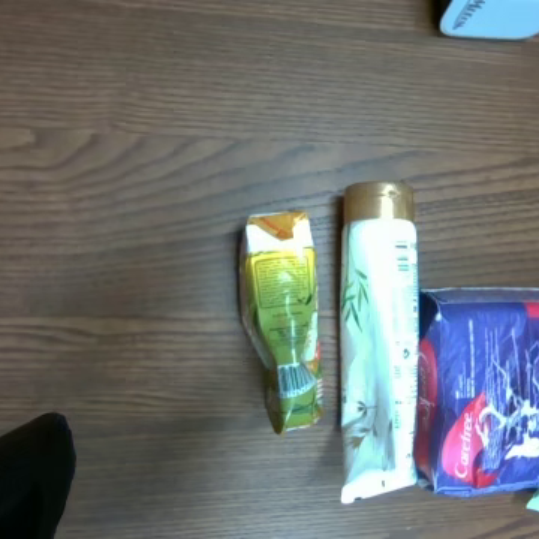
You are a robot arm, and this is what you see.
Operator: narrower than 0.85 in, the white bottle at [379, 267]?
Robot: no
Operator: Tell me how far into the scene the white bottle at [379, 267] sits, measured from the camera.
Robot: 12.1 in
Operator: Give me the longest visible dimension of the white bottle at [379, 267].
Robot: 7.8 in
